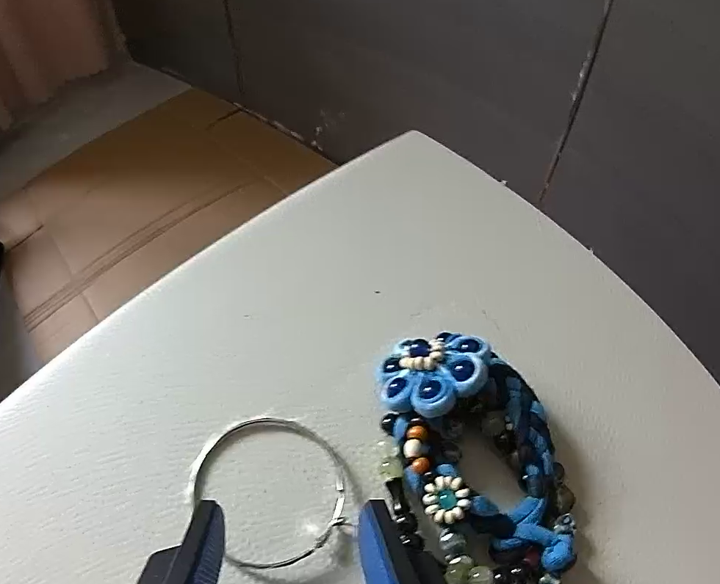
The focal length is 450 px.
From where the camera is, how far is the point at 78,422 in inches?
5.56

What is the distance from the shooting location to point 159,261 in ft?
2.517

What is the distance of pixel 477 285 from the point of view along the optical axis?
18.6 cm

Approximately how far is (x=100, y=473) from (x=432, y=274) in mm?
151

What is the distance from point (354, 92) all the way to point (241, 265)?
675 mm

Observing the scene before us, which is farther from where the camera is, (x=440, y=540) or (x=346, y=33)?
(x=346, y=33)

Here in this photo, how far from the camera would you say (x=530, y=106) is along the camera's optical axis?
535mm

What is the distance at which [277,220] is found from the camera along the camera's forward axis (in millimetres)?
202

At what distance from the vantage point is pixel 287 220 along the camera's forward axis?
203mm

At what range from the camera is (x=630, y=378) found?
165 millimetres

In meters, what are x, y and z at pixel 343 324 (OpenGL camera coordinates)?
(-0.006, -0.012, -0.172)

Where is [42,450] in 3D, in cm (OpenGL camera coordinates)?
(-12.0, -5.5, -13.3)

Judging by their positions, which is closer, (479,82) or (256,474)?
(256,474)

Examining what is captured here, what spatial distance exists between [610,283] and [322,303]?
0.442 ft

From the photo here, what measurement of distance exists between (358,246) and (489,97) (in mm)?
495

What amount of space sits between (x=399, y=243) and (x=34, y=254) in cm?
91.0

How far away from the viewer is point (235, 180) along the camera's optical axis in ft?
2.950

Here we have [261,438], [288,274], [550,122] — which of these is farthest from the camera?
[550,122]

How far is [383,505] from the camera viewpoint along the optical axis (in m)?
0.106

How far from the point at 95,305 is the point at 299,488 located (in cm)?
72.7

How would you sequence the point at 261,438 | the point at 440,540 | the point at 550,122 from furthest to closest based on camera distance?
the point at 550,122
the point at 261,438
the point at 440,540

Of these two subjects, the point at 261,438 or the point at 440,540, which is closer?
the point at 440,540

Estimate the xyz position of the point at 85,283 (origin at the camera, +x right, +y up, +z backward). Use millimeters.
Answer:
(-504, 38, -737)
